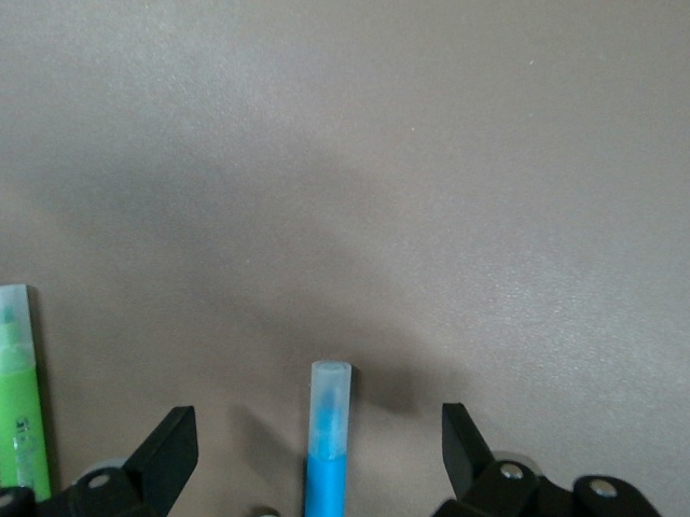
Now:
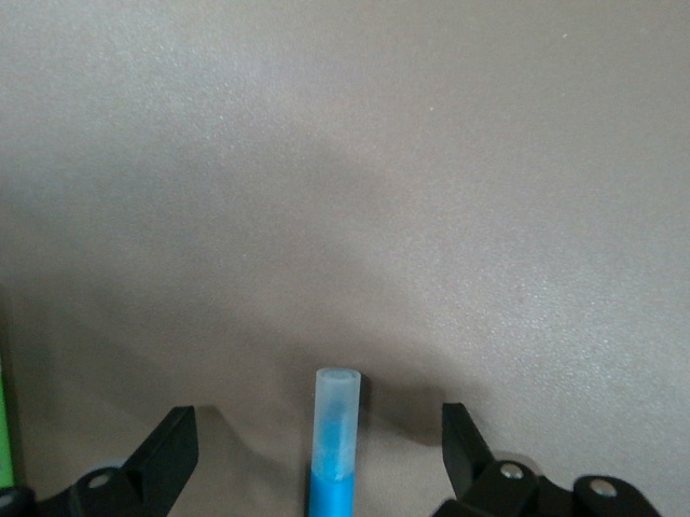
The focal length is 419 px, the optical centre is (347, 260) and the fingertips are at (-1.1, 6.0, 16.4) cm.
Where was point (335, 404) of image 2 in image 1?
[328, 392]
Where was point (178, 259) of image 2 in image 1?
[189, 264]
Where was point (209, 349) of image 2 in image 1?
[217, 344]
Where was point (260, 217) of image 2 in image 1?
[261, 226]
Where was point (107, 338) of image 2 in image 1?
[127, 336]
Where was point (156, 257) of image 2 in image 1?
[170, 263]
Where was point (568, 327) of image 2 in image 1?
[538, 324]
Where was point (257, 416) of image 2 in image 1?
[259, 404]
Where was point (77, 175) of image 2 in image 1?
[93, 186]
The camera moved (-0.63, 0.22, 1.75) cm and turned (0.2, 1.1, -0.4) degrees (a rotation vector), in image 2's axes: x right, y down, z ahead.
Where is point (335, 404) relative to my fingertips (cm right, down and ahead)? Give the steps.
Same point in image 1: (328, 392)
Lens distortion: small
With the camera's turn undone = (328, 392) rotated by (-0.2, -1.1, 0.4) degrees = (319, 394)
Shift in x = 319 - 335 = -16 px
Pixels from centre = 319 - 347 = -28 px
Depth = (focal length × move right - pixels from centre × move ahead) / shift = (419 × (-0.63) - (-28) × 1.75) / (-16) = (-263.97 - (-49)) / (-16) = -214.97 / (-16) = 13.4 cm
Right of the camera = (x - centre x) × depth / focal length = (335 - 347) × 13.4 / 419 = -0.4 cm
Down from the camera = (y - centre y) × depth / focal length = (404 - 260) × 13.4 / 419 = 4.6 cm
Offset = (right, down, depth) - fingertips = (-0.4, 4.6, 13.4) - (-1.1, 6.0, 16.4) = (0.7, -1.4, -3.0) cm
Between the fingers? maybe
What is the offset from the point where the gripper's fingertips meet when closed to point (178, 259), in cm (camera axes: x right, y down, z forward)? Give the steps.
Same point in image 1: (189, 264)
Lens distortion: small
With the camera's turn undone = (189, 264) rotated by (-0.2, -1.1, 0.4) degrees = (180, 264)
Shift in y = 264 - 259 = 5 px, too small to triangulate
Estimated depth ≈ 14.7 cm
Right of the camera = (x - centre x) × depth / focal length = (178 - 347) × 14.7 / 419 = -5.9 cm
Down from the camera = (y - centre y) × depth / focal length = (259 - 260) × 14.7 / 419 = 0.0 cm
Offset = (right, down, depth) - fingertips = (-5.9, 0.0, 14.7) - (-1.1, 6.0, 16.4) = (-4.8, -6.0, -1.7) cm
Between the fingers? no
